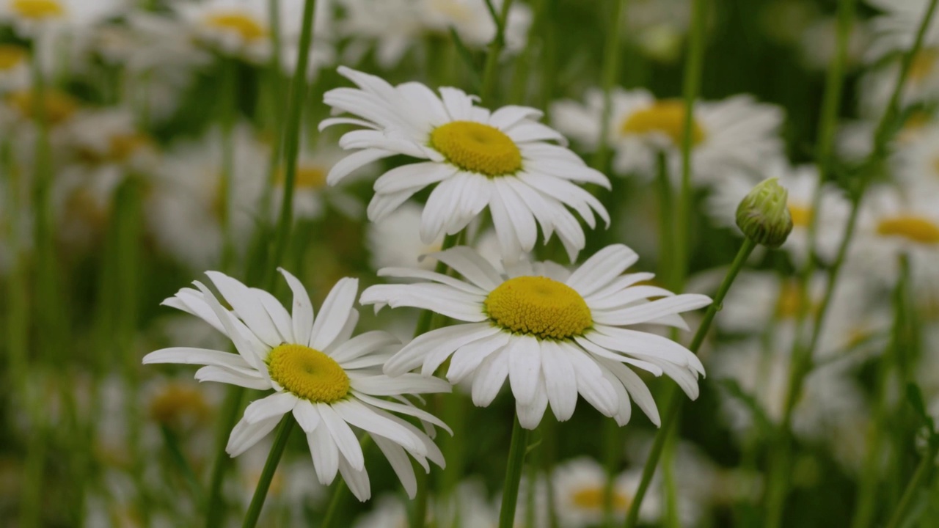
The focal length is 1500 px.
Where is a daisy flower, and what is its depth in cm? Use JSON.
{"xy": [546, 331], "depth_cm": 24.5}
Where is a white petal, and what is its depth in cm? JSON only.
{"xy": [299, 308], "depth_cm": 25.4}
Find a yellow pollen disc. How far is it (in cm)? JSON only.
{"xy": [538, 308], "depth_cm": 24.4}
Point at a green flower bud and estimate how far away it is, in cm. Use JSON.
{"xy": [765, 214], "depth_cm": 25.3}
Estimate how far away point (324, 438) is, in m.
0.23
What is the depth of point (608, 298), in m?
0.27
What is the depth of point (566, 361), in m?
0.24
